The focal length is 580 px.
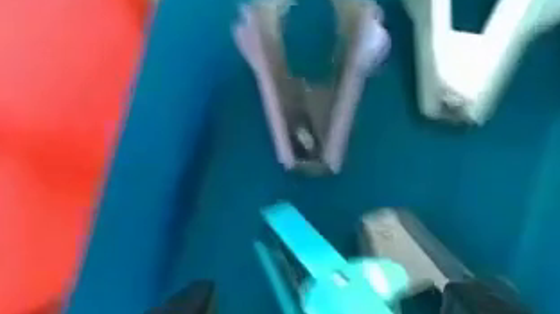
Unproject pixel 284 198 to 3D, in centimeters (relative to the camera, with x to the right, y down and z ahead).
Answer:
(0.1, 1.4, 19.9)

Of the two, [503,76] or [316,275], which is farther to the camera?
[503,76]

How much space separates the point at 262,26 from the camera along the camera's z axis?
18.5 centimetres

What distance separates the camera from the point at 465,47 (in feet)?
0.600

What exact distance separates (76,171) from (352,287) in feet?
0.306

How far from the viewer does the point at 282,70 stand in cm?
18.7

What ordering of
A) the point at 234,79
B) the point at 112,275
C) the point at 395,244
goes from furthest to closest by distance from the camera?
the point at 234,79
the point at 395,244
the point at 112,275

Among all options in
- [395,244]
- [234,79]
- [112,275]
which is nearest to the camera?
[112,275]

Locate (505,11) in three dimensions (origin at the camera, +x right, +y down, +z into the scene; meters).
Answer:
(0.068, -0.043, 0.180)

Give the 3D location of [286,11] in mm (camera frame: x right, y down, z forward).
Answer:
(2, -49, 205)

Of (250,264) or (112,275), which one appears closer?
(112,275)

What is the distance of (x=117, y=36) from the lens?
0.188 m

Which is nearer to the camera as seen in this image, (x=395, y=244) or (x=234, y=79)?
(x=395, y=244)

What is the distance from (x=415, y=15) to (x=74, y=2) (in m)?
0.108

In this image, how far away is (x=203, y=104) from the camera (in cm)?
19.4

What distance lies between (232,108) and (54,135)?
59 millimetres

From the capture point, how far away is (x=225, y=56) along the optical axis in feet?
0.649

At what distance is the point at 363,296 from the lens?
15.5cm

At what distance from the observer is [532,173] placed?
192mm

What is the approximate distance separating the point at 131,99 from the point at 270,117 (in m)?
0.068

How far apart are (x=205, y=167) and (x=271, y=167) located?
2.3cm

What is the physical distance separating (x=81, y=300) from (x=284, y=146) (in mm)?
80

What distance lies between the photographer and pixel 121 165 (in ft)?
0.479
